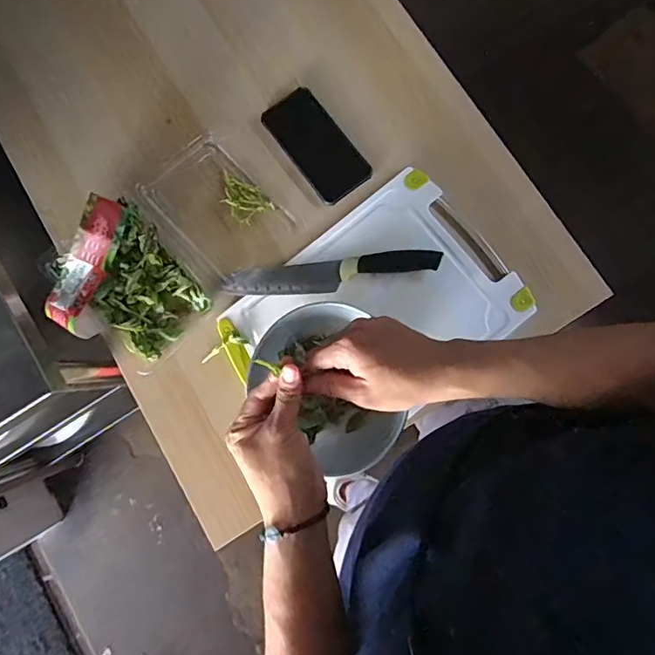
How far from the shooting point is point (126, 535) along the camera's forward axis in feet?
4.498

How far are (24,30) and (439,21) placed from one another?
1534mm

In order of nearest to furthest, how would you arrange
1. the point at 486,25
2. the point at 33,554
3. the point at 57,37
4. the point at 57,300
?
the point at 57,300, the point at 57,37, the point at 33,554, the point at 486,25

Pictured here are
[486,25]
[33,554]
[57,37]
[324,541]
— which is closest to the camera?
[324,541]

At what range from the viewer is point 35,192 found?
2.162ft

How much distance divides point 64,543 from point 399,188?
1293mm

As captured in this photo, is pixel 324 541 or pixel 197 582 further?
pixel 197 582

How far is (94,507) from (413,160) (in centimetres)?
123.3

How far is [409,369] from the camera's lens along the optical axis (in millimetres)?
383

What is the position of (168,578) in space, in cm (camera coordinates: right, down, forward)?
(-42.0, 65.8, 138.4)

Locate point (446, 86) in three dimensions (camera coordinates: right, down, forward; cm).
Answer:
(16.8, -33.9, 64.9)

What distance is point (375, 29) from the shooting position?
661 mm

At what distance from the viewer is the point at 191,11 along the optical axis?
0.675m

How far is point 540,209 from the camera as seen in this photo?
631 mm

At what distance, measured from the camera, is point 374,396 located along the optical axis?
386mm

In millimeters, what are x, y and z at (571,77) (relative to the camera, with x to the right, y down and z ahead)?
(774, -792, 1455)

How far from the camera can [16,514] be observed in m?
1.150

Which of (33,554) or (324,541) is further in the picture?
(33,554)

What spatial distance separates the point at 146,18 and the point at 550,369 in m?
0.728

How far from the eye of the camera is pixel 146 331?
0.633 m

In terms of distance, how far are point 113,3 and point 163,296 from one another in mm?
464

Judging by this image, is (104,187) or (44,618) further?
(44,618)

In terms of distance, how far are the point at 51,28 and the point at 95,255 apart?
387 mm
